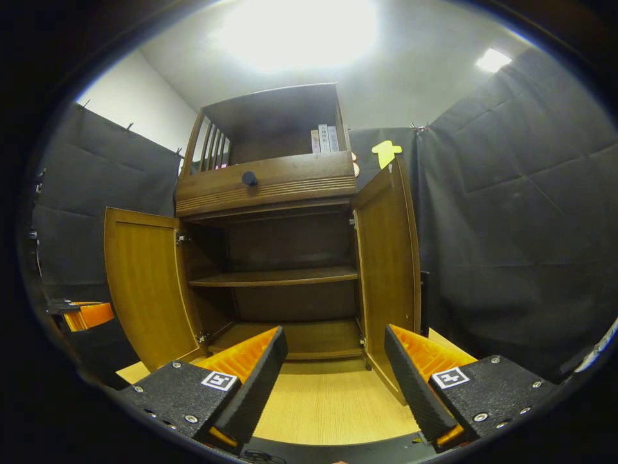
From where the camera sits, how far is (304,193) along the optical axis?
56.3 cm

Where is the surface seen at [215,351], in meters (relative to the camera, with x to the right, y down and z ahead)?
(-0.335, 0.450, 0.548)

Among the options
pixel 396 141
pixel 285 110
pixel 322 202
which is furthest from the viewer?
pixel 396 141

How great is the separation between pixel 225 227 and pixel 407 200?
31.45 inches

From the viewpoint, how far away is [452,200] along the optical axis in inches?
40.63

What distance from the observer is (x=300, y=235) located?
0.888 m

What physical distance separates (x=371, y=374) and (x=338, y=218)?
2.252 ft

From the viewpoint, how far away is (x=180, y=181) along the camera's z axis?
0.588m

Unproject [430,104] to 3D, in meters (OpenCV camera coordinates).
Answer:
(1.187, -1.522, 1.482)

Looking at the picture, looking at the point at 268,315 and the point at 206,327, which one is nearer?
the point at 206,327

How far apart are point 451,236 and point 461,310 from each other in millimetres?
511

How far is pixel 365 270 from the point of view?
51.6 cm

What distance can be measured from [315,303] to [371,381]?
19.44 inches

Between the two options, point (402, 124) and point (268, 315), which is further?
point (402, 124)

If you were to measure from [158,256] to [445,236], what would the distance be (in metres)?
1.390

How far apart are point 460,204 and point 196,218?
128.4cm

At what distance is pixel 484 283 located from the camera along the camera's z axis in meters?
0.743

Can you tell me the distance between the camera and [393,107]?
161.7 centimetres

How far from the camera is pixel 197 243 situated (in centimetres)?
66.1

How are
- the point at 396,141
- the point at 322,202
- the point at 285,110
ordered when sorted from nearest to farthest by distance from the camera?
the point at 322,202
the point at 285,110
the point at 396,141

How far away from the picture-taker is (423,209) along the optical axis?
1.295 m

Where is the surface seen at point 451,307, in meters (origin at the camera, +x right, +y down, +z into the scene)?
(0.830, 0.512, 0.946)

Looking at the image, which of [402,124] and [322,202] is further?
[402,124]
